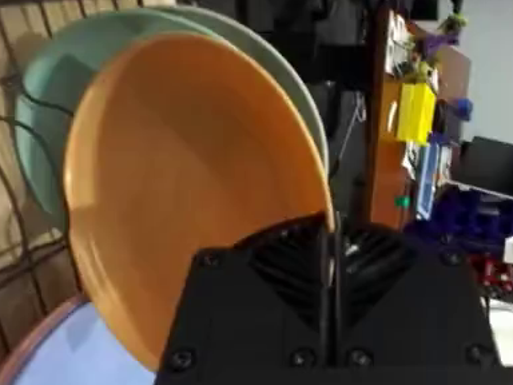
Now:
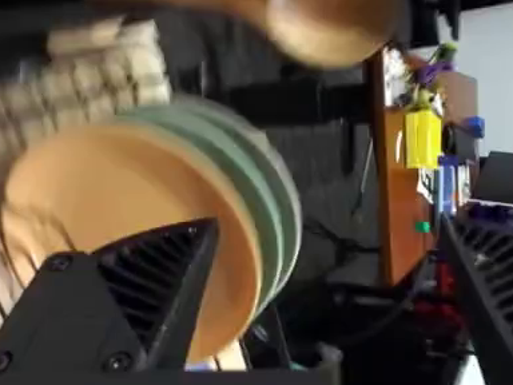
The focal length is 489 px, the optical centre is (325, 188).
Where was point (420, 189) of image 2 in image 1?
[405, 163]
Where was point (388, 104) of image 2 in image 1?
[387, 71]
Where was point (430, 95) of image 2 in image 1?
[429, 69]
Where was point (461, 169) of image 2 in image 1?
[445, 149]
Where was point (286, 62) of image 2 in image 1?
[281, 14]
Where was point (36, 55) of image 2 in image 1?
out of view
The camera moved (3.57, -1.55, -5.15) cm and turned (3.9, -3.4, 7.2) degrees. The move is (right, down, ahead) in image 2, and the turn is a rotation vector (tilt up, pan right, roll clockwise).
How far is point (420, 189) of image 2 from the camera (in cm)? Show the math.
Match in image 1: (405, 163)
Lens distortion: small
With the camera's turn undone = (405, 163) rotated by (-3.9, 3.4, -7.2) degrees = (433, 184)
Parallax in x = 433 − 420 = 13 px
Pixels from centre = 433 − 325 = 108 px
Depth = (focal length × move right − pixels from centre × move ahead) ÷ parallax = (489 × 3.57 − 108 × (-5.15)) ÷ 13 = (1745.73 − (-556.2)) ÷ 13 = 2301.93 ÷ 13 = 177.1 cm
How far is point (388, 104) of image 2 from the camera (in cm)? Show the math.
Match in image 1: (387, 71)
Lens distortion: small
With the camera's turn undone = (387, 71) rotated by (-3.9, 3.4, -7.2) degrees = (403, 96)
Parallax in x = 403 − 388 = 15 px
Pixels from centre = 403 − 325 = 78 px
Depth = (focal length × move right − pixels from centre × move ahead) ÷ parallax = (489 × 3.57 − 78 × (-5.15)) ÷ 15 = (1745.73 − (-401.7)) ÷ 15 = 2147.43 ÷ 15 = 143.2 cm
